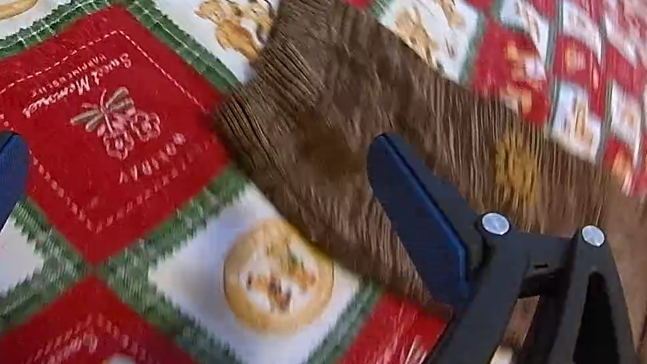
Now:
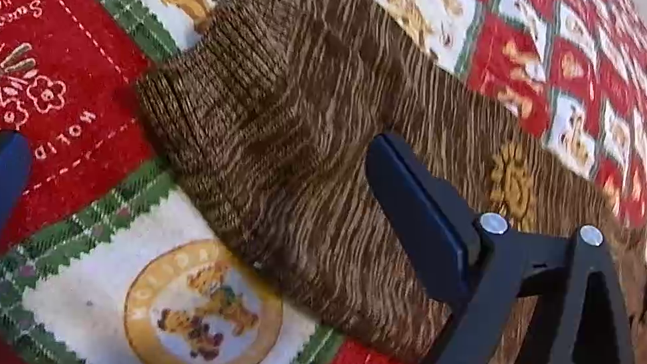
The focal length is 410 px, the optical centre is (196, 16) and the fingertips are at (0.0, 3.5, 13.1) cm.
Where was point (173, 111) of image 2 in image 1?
[246, 128]
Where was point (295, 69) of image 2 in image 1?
[328, 88]
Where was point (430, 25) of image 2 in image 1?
[435, 41]
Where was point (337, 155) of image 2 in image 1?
[365, 151]
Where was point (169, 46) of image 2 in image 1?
[233, 81]
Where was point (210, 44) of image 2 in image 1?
[265, 77]
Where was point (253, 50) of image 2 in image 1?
[296, 77]
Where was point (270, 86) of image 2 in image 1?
[312, 103]
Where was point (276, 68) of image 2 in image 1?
[314, 89]
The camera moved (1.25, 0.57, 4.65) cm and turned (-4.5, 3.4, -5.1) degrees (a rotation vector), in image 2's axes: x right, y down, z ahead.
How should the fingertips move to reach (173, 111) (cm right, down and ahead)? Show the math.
Match in image 1: (246, 128)
Lens distortion: small
With the camera's turn undone = (246, 128) rotated by (4.5, -3.4, 5.1) degrees = (212, 96)
Parallax in x = 212 - 173 = 39 px
Pixels from centre = 212 - 196 = 16 px
Depth = (focal length · move right - pixels from centre · move ahead) / parallax = (410 · 1.25 - 16 · 4.65) / 39 = (512.5 - 74.4) / 39 = 438.1 / 39 = 11.2 cm
Right of the camera = (x - centre x) · depth / focal length = (173 - 196) · 11.2 / 410 = -0.6 cm
Down from the camera = (y - centre y) · depth / focal length = (111 - 16) · 11.2 / 410 = 2.6 cm
From the fingertips = (right, down, depth) - fingertips = (-0.6, 2.6, 11.2) - (0.0, 3.5, 13.1) = (-0.6, -0.9, -1.9) cm
Between the fingers? maybe
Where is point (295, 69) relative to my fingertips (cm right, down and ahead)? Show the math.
Match in image 1: (328, 88)
Lens distortion: small
With the camera's turn undone = (328, 88) rotated by (4.5, -3.4, 5.1) degrees = (295, 64)
Parallax in y = 64 - 69 = -5 px, too small to triangulate
Estimated depth ≈ 15.0 cm
Right of the camera = (x - centre x) · depth / focal length = (295 - 196) · 15.0 / 410 = 3.6 cm
Down from the camera = (y - centre y) · depth / focal length = (69 - 16) · 15.0 / 410 = 1.9 cm
From the fingertips = (right, down, depth) - fingertips = (3.6, 1.9, 15.0) - (0.0, 3.5, 13.1) = (3.6, -1.6, 1.9) cm
Between the fingers? no
